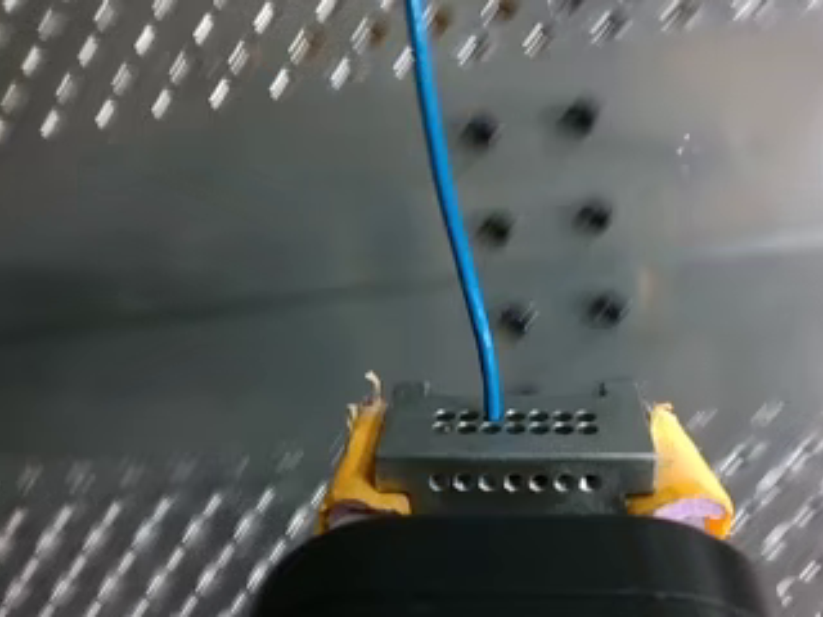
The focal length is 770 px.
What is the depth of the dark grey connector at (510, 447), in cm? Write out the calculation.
Real size ≈ 4.0 cm
Endpoints: (376, 447), (651, 447)
Size in the image = 651 − 376 = 275 px
Distance = focal length × real size ÷ size in the image = 770 × 4.0 ÷ 275 = 11.2 cm
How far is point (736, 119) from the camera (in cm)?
22.5
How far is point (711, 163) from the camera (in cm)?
22.9
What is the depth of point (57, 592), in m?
0.293
